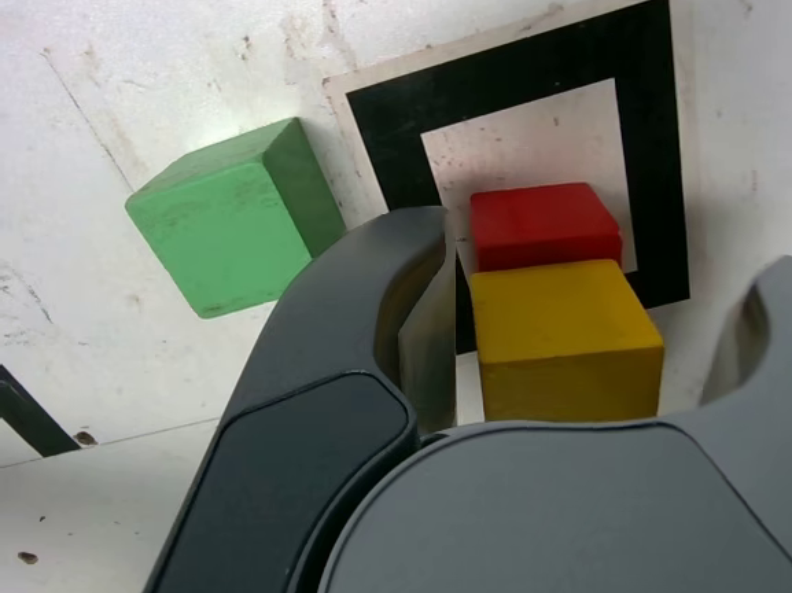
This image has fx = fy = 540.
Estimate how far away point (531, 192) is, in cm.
17.4
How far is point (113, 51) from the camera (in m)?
0.155
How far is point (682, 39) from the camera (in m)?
0.155
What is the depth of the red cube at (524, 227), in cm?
15.3
